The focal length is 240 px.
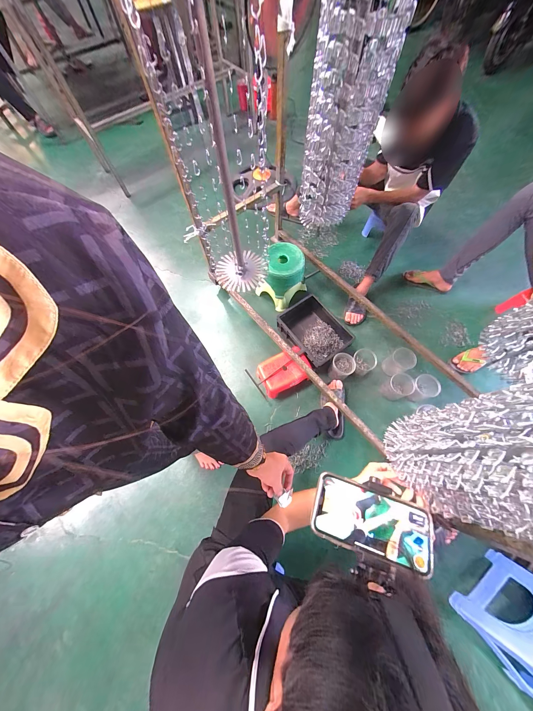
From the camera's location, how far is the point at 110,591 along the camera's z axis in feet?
3.19

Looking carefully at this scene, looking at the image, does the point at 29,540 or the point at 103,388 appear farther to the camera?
the point at 29,540

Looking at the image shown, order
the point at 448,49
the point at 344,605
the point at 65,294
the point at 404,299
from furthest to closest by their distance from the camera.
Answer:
the point at 404,299 → the point at 448,49 → the point at 344,605 → the point at 65,294

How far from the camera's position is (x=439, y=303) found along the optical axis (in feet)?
4.79

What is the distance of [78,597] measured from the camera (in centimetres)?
97.4

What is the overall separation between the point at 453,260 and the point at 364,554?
1.61 m

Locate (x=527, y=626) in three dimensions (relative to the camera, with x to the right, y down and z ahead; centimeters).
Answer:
(78.6, 81.5, 72.2)

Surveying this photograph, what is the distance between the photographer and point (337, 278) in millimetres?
1319

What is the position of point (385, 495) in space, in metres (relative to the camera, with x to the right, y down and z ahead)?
(0.163, 0.193, 0.330)

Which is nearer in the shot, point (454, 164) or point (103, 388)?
point (103, 388)

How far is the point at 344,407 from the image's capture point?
1.03 m

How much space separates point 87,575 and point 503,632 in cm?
149.4

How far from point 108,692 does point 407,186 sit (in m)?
2.51

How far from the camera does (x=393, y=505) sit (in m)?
0.33

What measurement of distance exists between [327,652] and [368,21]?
130.9cm

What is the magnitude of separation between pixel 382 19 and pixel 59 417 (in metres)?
1.21

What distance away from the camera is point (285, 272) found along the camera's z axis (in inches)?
47.22

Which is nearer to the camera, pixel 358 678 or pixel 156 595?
pixel 358 678

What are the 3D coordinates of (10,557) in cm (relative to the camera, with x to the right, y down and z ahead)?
(-109.1, 86.0, 102.2)

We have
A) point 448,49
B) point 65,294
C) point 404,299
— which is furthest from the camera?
point 404,299

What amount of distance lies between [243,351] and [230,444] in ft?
3.24

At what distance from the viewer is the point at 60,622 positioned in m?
0.95

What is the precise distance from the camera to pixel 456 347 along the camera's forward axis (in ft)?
4.36
